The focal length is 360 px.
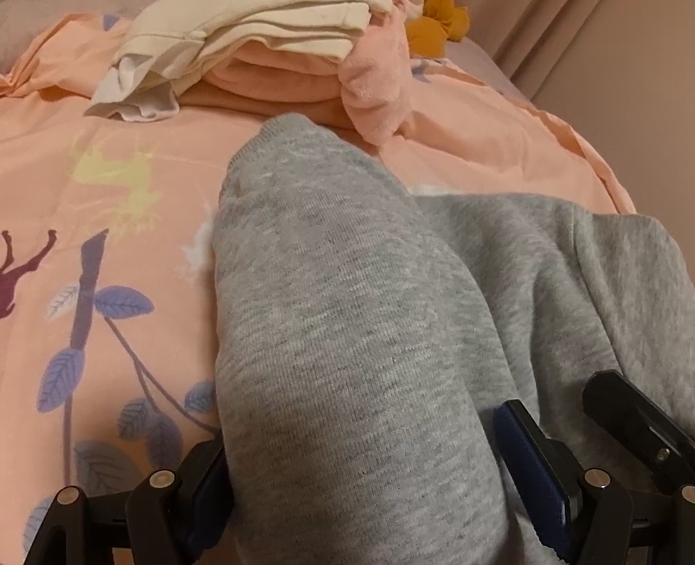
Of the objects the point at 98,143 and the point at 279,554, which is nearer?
the point at 279,554

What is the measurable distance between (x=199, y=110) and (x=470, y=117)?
314mm

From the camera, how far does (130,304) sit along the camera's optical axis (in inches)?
5.91

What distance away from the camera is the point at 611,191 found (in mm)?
559

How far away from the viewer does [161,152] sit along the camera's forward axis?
0.23 metres

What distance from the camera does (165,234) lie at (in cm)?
18.3

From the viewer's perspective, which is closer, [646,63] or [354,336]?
[354,336]

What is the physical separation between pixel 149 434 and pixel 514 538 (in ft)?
0.43

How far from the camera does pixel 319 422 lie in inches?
3.18

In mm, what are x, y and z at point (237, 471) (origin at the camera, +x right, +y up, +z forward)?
(-30, -49, 83)

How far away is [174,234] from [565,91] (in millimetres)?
1536

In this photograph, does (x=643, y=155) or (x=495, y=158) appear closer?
(x=495, y=158)

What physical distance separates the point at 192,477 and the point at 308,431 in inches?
1.25

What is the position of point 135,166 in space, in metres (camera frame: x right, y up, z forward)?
(-0.145, 0.080, 0.208)

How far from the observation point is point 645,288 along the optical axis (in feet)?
0.38

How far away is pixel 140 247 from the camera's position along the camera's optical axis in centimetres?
17.2

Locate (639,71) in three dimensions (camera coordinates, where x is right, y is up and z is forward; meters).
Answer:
(1.001, 0.792, 0.817)

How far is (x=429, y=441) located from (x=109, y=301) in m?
0.15

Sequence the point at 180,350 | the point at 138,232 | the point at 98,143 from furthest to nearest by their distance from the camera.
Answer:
the point at 98,143
the point at 138,232
the point at 180,350

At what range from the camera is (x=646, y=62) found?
0.78 metres

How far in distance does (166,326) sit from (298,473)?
0.347 feet

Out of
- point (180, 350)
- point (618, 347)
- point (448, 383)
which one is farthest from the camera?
point (180, 350)

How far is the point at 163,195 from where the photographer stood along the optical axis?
0.20m
